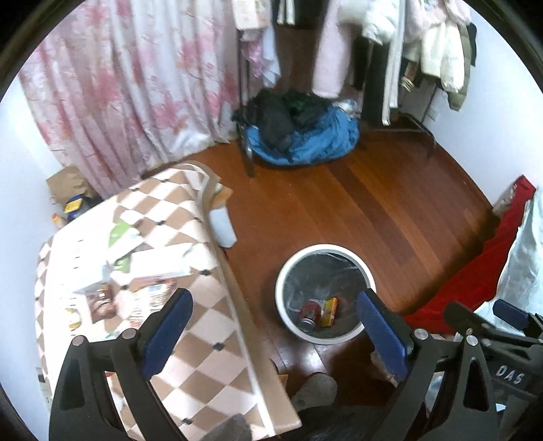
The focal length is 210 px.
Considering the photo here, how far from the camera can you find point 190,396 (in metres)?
0.211

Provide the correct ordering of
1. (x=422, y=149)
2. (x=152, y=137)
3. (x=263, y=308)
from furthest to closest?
(x=422, y=149) > (x=152, y=137) > (x=263, y=308)

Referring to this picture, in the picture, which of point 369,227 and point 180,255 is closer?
point 180,255

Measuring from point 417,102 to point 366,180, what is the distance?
97.3 centimetres

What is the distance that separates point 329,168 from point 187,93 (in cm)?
84.0

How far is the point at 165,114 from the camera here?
84.3 centimetres

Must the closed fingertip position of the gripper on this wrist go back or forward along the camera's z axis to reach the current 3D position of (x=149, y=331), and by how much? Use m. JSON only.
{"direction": "back", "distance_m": 0.063}

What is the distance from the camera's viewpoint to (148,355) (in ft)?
0.190

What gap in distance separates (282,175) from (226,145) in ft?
1.395

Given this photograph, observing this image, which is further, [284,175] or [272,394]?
[284,175]

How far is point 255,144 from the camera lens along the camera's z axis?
0.917 metres

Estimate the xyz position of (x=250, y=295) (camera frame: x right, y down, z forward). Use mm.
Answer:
(-78, 240, 717)

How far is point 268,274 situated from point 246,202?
35.3 cm

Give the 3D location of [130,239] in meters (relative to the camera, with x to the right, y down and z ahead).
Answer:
(-0.255, 0.019, 0.310)

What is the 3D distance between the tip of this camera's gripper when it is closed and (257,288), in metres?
0.629

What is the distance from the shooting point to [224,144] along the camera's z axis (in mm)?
1163

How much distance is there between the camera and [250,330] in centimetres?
29.5

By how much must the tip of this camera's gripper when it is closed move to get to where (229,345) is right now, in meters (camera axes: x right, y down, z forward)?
(-0.060, 0.131, 0.127)

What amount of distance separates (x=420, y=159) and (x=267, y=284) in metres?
1.312

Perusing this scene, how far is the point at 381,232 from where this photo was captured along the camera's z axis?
0.840 metres

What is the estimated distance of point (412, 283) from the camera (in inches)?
28.06

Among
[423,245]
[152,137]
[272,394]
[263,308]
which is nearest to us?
[272,394]

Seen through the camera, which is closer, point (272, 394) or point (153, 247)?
point (272, 394)

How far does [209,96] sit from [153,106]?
0.287 meters

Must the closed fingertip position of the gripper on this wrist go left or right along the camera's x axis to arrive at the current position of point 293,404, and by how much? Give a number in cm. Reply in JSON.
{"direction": "right", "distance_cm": 6.2}

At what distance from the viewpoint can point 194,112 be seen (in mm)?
931

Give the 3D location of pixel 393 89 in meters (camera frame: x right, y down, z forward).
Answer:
(0.566, -0.651, 0.684)
